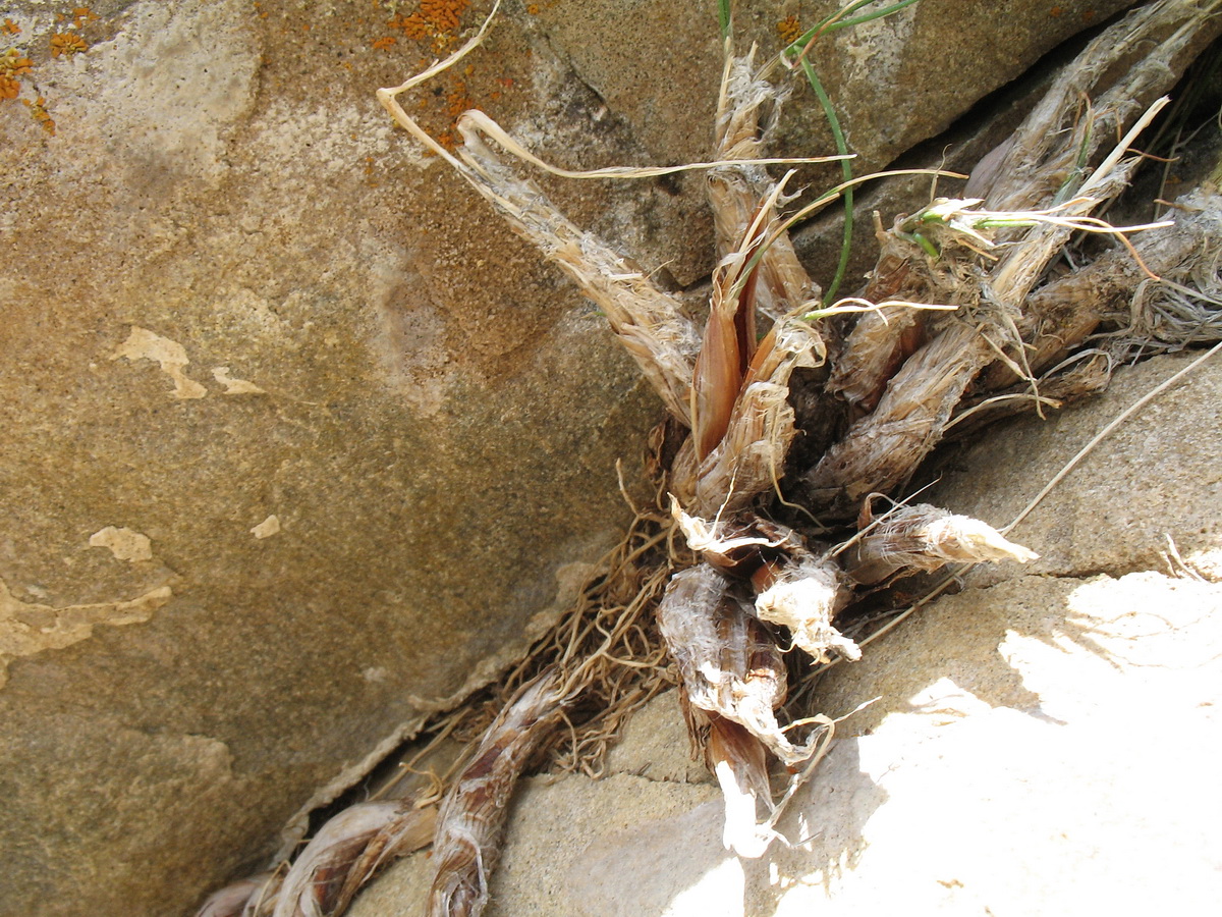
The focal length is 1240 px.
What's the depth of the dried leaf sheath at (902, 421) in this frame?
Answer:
About 25.4 cm.
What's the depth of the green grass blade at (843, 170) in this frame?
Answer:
About 25.4 cm.
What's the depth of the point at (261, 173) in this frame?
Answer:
About 25.8 cm.
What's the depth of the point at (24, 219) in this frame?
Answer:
About 25.1 cm.
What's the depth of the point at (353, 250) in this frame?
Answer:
About 26.7 cm.
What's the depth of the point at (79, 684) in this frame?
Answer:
About 29.1 cm.
